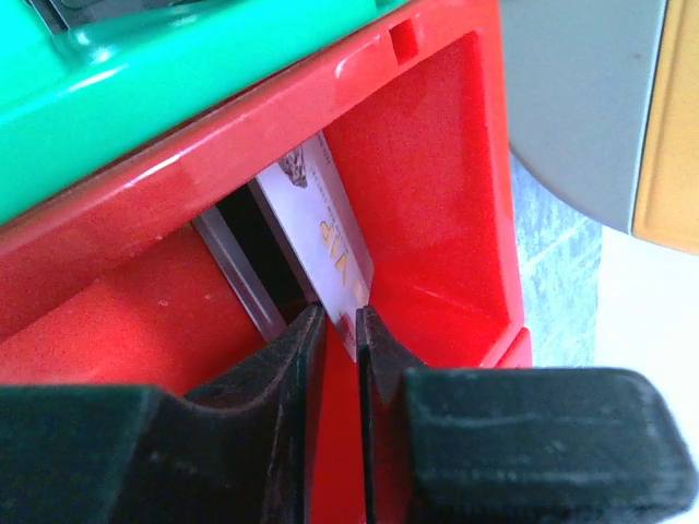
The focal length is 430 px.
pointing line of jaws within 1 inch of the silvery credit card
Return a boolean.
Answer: false
